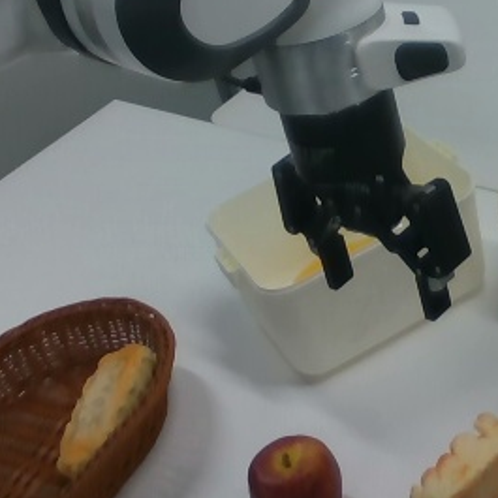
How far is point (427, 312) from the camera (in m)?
0.77
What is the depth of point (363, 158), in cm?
71.2
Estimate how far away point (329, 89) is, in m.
0.68
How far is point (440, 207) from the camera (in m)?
0.72
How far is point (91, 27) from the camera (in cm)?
61.4
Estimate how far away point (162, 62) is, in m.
0.60
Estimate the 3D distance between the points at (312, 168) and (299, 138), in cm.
2.2
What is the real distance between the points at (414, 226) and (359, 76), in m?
0.12
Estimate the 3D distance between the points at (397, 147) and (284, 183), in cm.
10.5
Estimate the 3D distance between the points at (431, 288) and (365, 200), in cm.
7.4
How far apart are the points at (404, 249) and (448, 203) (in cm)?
4.4
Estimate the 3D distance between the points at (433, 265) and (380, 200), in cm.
5.4
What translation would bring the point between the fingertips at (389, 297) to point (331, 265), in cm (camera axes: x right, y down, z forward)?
-4.2, -2.1, 1.3
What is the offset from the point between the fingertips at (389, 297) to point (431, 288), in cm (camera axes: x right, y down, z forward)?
2.8, -1.2, -4.9
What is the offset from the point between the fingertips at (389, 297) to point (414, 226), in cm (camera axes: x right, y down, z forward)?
1.7, -5.3, -4.6
